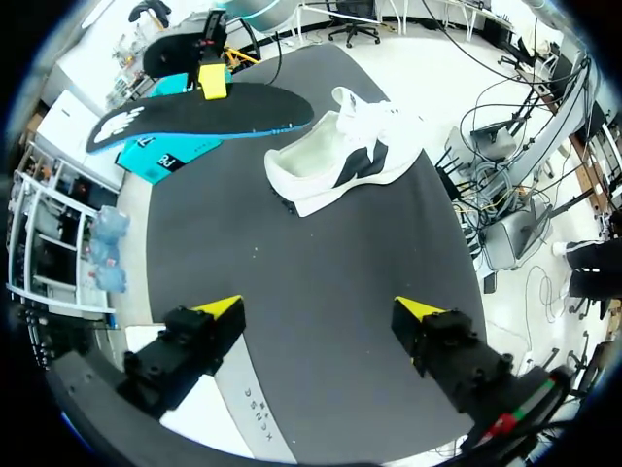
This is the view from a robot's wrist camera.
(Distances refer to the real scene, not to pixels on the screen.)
Point (195, 128) lies at a distance from point (438, 80) of about 211 centimetres.
Point (389, 349) lies at a distance from point (436, 275) of about 14 centimetres.
Point (311, 209) lies at a distance from point (265, 316) of about 19 centimetres.
